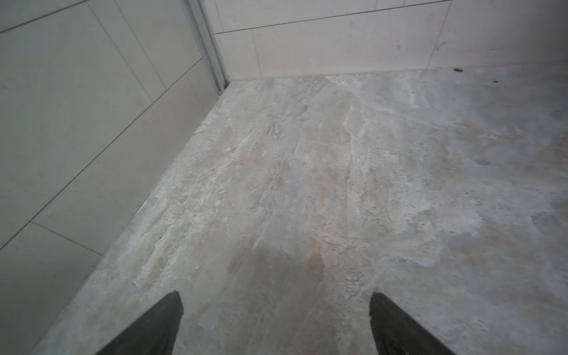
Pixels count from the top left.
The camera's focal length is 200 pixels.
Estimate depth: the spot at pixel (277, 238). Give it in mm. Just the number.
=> 194
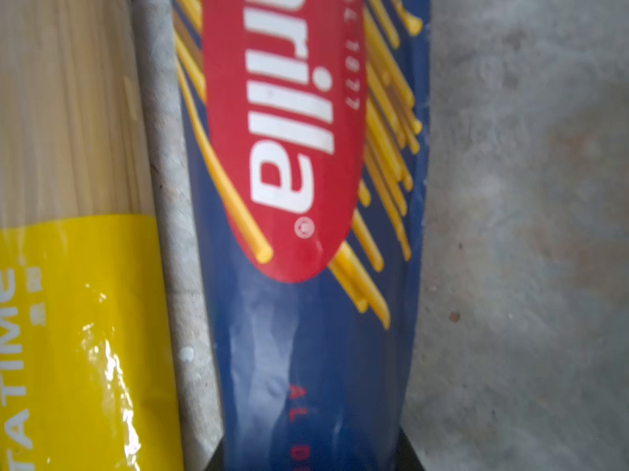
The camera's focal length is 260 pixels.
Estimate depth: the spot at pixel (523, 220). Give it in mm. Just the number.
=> 96
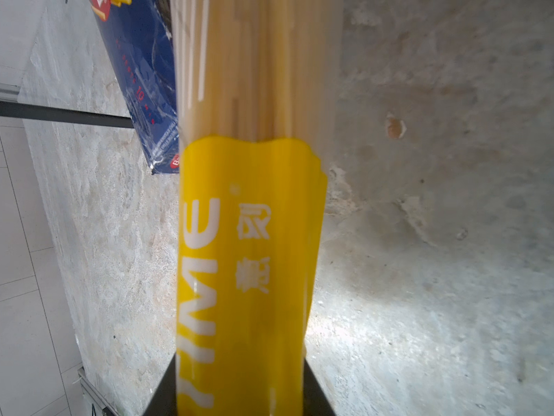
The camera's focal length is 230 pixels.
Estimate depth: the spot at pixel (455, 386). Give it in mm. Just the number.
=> 128
